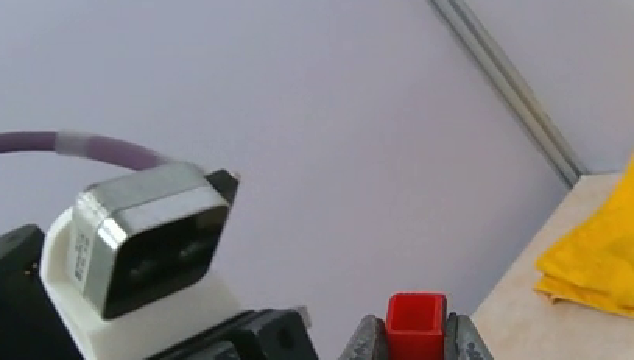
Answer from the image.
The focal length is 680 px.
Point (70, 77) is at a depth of 780 mm.
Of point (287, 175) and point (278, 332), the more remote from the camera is point (287, 175).
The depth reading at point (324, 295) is 848 mm.
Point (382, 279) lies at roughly 874 mm from the camera.
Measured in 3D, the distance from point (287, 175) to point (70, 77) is 253 mm.
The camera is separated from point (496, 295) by 854 mm.
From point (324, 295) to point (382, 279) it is 80 mm.
